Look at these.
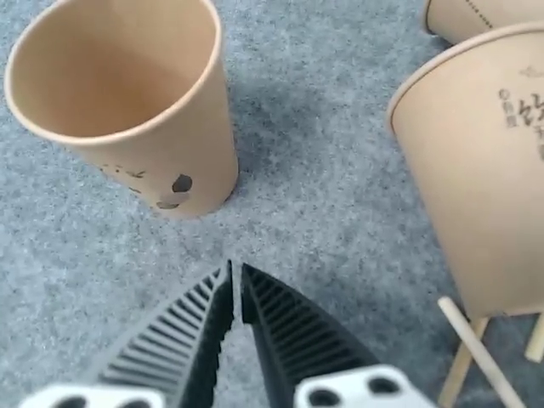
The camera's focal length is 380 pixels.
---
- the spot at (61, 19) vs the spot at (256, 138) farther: spot at (256, 138)
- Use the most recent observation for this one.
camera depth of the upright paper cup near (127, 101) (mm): 162
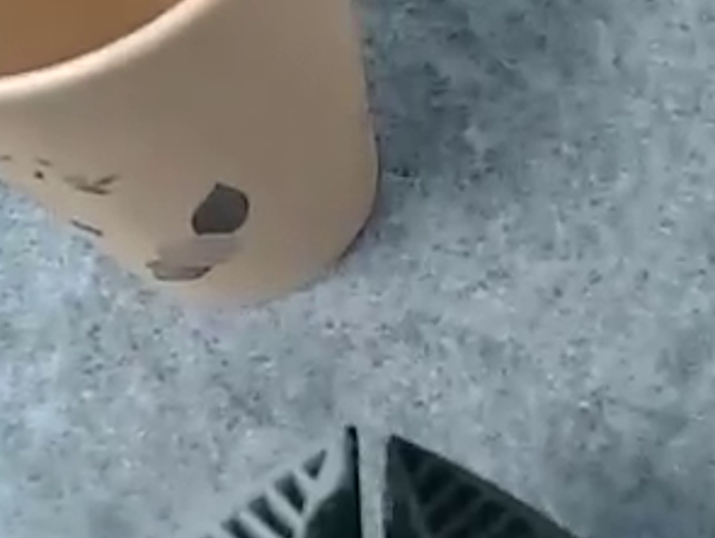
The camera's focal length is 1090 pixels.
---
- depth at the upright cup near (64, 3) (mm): 172
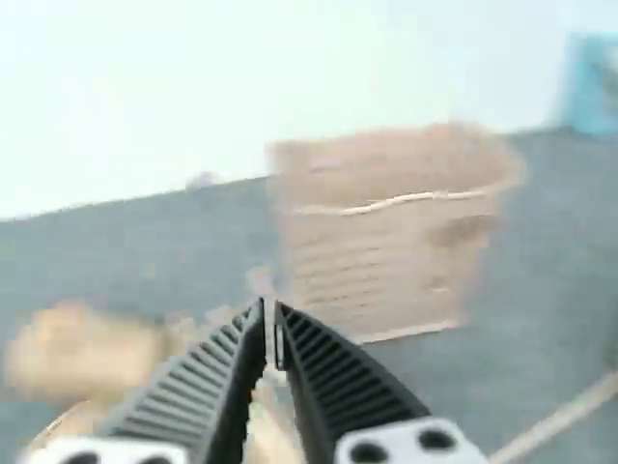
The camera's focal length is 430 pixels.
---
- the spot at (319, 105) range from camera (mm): 557
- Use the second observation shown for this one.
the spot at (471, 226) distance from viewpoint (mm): 170
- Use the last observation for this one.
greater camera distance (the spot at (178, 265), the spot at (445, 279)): spot at (178, 265)
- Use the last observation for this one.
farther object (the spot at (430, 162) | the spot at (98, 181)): spot at (98, 181)
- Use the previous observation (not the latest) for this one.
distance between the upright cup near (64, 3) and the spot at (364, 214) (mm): 55
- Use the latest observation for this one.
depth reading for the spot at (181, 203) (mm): 536
